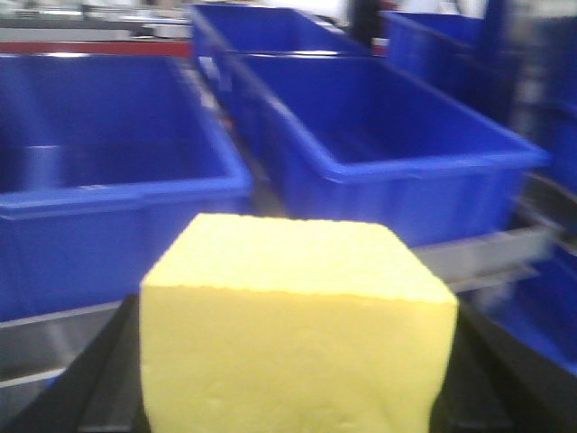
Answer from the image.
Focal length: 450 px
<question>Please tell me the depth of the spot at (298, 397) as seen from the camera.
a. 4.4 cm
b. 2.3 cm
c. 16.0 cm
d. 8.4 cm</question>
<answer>d. 8.4 cm</answer>
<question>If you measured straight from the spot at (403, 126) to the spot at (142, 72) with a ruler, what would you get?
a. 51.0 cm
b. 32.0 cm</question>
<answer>a. 51.0 cm</answer>
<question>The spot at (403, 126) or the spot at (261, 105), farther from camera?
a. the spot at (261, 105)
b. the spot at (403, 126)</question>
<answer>b. the spot at (403, 126)</answer>
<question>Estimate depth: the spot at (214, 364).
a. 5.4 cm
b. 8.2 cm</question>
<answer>b. 8.2 cm</answer>
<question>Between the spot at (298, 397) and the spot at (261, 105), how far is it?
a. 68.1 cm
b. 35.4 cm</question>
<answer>a. 68.1 cm</answer>
